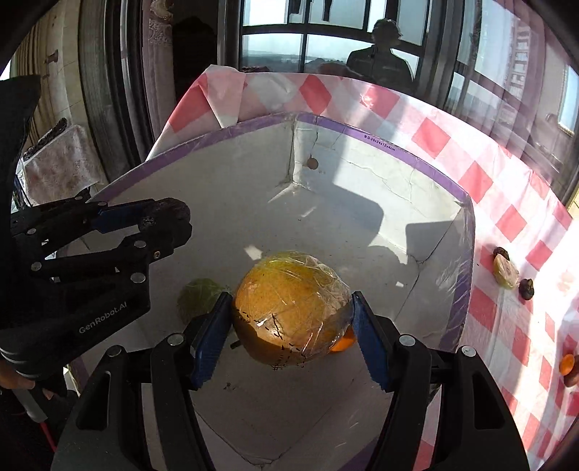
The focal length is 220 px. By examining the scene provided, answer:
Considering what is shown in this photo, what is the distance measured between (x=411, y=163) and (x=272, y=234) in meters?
0.19

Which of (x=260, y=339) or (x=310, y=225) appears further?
(x=310, y=225)

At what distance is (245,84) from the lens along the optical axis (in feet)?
0.67

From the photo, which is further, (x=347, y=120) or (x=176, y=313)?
(x=347, y=120)

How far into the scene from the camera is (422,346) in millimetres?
67

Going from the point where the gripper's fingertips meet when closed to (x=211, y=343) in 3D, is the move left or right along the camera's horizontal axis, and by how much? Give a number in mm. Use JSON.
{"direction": "left", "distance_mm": 34}

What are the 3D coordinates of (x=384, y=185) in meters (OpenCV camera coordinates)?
(0.113, -0.067, 0.250)

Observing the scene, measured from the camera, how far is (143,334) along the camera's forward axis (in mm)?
175

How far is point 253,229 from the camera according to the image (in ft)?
0.92

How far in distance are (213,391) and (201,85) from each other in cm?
28.7

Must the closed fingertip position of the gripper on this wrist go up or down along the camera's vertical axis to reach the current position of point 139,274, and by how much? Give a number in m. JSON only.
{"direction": "up", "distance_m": 0.022}

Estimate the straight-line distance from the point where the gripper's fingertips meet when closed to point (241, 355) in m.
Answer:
0.09

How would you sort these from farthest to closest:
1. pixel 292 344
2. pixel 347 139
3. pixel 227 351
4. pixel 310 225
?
pixel 310 225 > pixel 347 139 > pixel 227 351 > pixel 292 344

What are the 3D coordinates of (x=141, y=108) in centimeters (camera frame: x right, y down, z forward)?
(-64.9, -57.4, 68.1)

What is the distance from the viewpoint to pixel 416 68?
0.30 metres

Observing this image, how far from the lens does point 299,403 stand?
0.15m

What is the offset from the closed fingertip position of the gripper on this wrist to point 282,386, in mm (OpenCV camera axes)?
(-9, 88, 33)

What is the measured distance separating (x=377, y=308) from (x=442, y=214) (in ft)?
0.41

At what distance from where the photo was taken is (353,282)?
236mm

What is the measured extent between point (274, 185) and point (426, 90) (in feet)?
1.19

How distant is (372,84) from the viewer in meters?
0.31

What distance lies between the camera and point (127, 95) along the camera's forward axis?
2.005 ft

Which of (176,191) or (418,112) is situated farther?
(418,112)

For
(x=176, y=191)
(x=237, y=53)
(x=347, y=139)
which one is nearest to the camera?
(x=176, y=191)

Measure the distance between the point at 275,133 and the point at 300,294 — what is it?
0.769 ft

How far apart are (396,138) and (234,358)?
0.41 m

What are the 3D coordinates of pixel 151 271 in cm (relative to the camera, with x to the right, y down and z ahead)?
(-16.4, 3.6, 22.4)
